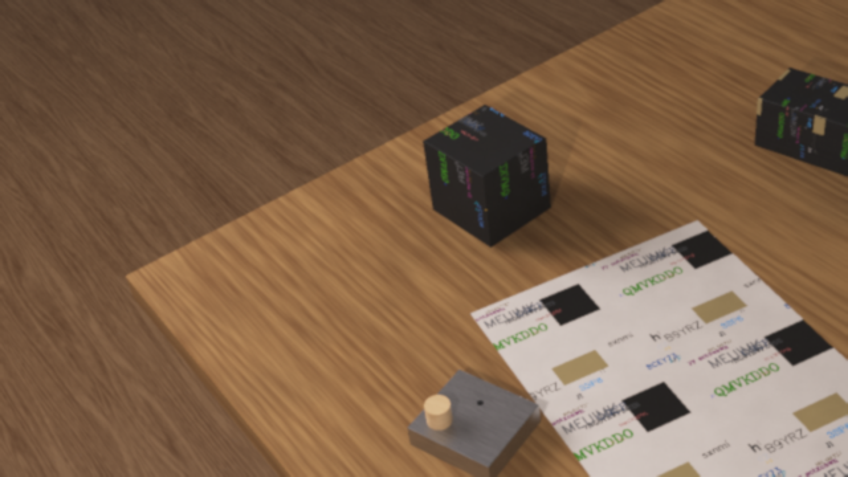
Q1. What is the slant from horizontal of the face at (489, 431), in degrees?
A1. 0°

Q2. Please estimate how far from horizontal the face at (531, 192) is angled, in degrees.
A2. 90°

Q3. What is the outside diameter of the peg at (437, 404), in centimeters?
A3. 1.8 cm

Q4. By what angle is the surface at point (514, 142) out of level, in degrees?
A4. 0°

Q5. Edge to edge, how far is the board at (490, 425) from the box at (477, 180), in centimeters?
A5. 15.3 cm

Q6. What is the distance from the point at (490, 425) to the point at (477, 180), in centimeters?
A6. 21.8 cm

